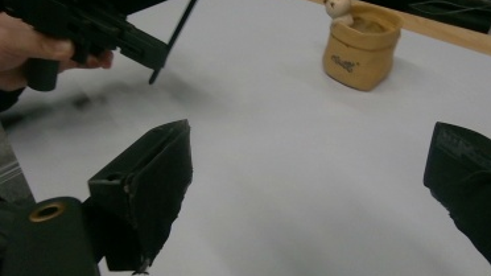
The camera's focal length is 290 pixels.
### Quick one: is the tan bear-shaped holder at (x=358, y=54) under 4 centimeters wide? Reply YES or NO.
NO

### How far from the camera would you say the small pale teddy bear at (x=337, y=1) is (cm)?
about 30.4 centimeters

